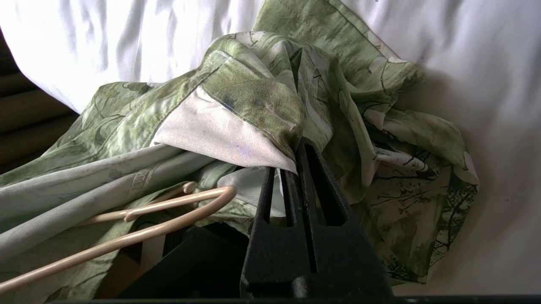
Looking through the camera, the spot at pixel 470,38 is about 18.9 cm away.
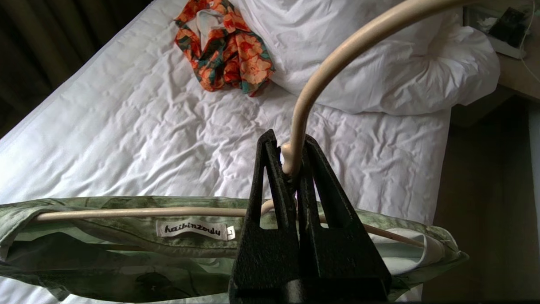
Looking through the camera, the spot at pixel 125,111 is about 83.9 cm away.
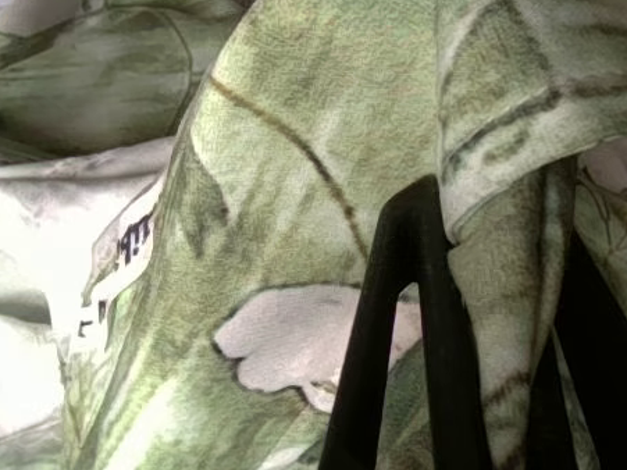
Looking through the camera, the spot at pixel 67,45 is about 33.7 cm away.
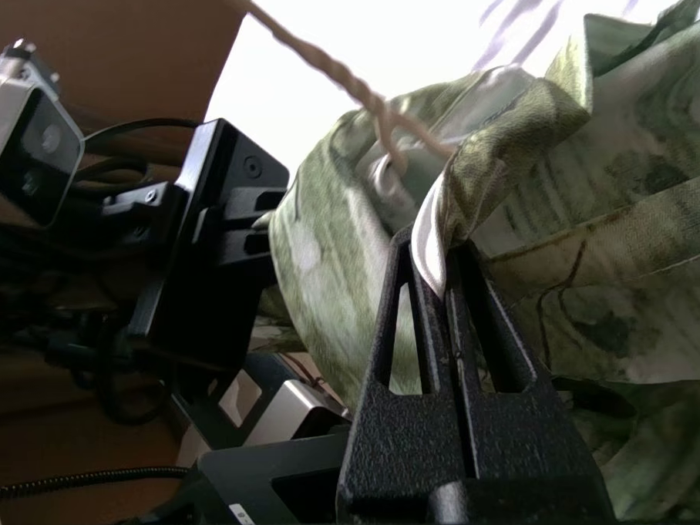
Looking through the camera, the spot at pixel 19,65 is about 19.9 cm away.
